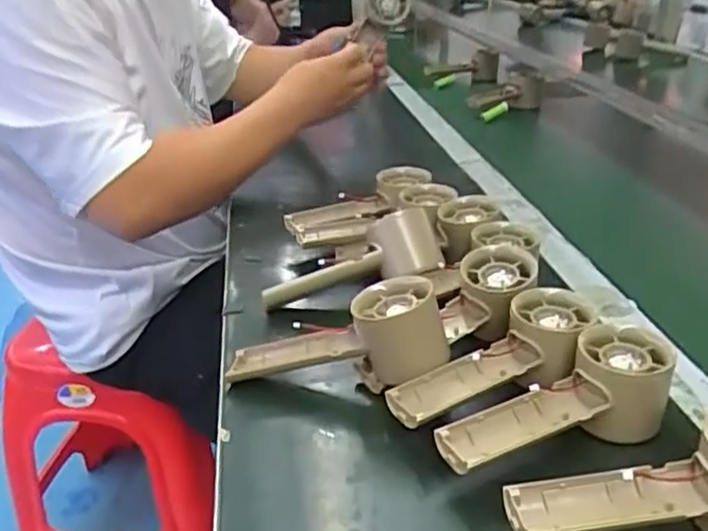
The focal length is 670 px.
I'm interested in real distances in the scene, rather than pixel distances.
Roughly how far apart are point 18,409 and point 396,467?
88.8 centimetres

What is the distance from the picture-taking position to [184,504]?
106.8 centimetres

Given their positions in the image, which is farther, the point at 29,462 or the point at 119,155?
the point at 29,462

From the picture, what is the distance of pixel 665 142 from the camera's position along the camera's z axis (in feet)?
3.87

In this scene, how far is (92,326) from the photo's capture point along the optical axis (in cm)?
90.4

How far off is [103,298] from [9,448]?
43.1cm

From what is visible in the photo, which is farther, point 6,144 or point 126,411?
point 126,411

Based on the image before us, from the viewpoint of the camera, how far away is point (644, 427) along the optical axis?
417mm

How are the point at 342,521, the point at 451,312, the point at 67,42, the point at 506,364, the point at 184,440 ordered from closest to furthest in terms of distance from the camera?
1. the point at 342,521
2. the point at 506,364
3. the point at 451,312
4. the point at 67,42
5. the point at 184,440

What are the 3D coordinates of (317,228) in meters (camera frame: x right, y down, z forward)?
(-0.036, -0.037, 0.666)

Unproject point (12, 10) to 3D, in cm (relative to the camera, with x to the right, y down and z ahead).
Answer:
(-33.0, -24.6, 65.0)

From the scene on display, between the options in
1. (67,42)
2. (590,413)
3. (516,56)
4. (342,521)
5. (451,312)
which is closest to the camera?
(342,521)

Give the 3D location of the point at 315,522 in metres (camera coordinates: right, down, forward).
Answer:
(-0.021, 0.141, 0.370)

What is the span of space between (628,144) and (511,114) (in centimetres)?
23.3

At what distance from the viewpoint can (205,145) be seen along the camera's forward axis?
816mm

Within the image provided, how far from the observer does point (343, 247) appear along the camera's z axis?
0.65 meters

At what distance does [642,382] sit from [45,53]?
623mm

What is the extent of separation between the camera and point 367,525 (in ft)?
1.21

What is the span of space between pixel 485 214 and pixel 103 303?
533 millimetres

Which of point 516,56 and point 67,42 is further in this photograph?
point 516,56

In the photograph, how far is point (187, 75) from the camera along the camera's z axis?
108.8 centimetres

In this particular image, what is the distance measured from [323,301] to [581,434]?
0.828 feet

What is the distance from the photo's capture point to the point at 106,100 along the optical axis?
0.71m
